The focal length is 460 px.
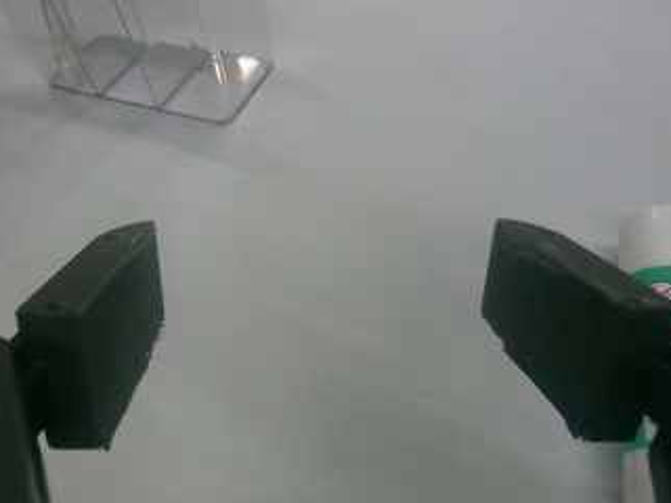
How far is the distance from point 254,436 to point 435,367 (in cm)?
6.4

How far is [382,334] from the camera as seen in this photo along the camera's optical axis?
0.536 ft

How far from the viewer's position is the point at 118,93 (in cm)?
23.5

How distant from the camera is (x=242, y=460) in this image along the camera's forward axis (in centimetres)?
13.9

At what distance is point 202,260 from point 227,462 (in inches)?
3.08

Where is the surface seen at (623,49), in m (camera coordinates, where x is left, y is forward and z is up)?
(-0.152, 0.258, 0.108)

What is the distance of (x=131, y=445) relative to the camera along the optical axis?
14.1 centimetres

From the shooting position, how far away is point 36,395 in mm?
63

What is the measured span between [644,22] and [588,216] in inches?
6.18

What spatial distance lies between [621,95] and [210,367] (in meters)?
0.231

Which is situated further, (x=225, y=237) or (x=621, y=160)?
(x=621, y=160)

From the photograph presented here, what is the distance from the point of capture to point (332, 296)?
0.564 ft

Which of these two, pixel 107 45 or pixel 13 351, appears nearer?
pixel 13 351

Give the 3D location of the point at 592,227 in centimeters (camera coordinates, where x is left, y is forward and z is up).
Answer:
(-10.0, 18.9, 0.9)

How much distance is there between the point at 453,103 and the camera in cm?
23.4

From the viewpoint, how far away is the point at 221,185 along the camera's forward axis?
0.205m
